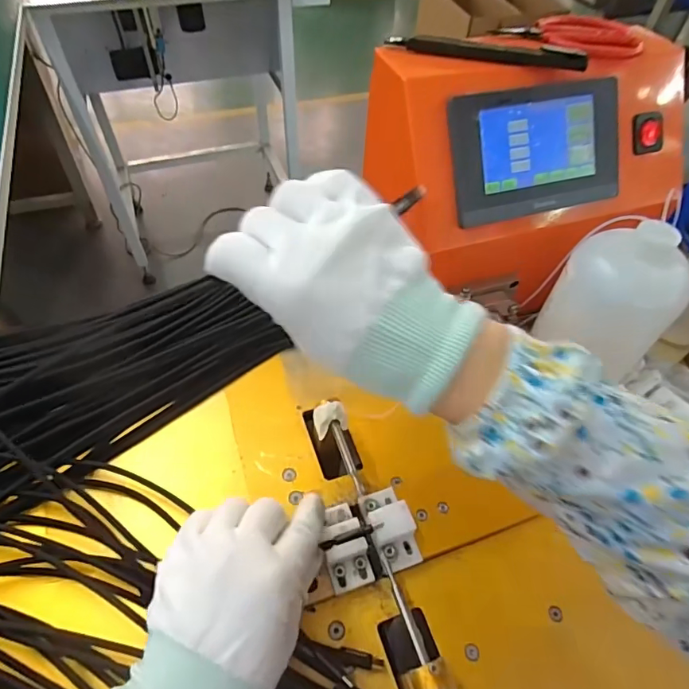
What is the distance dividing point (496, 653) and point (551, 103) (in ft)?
1.18

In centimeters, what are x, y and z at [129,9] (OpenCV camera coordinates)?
(-45.8, -71.4, 100.7)

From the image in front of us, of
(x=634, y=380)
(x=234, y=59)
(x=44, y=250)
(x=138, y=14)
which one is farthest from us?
(x=44, y=250)

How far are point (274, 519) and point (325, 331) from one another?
123 mm

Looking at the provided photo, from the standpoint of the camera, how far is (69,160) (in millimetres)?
1422

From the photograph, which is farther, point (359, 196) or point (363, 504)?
point (363, 504)

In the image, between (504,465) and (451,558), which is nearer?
(504,465)

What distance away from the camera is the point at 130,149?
7.224ft

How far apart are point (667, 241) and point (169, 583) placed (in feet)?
1.16

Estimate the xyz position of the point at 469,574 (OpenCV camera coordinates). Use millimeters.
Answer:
(80, 147, 303)

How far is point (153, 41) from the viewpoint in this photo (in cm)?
107.9

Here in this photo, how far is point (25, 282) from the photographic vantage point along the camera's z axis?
153.1cm

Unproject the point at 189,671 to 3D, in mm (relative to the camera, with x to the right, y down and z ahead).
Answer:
(-68, 144, 208)

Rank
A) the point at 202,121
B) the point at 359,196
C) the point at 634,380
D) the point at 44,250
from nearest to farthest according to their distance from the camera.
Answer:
the point at 359,196 → the point at 634,380 → the point at 44,250 → the point at 202,121

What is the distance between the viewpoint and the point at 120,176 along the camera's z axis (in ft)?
4.95

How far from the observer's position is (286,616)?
228mm

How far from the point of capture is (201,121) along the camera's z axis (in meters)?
2.19

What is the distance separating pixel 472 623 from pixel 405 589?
0.04 meters

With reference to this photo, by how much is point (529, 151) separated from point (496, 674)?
338mm

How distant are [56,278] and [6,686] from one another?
5.384ft

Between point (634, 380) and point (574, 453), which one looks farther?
point (634, 380)

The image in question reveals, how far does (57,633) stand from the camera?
0.871 feet

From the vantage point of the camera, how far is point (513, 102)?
32.4cm
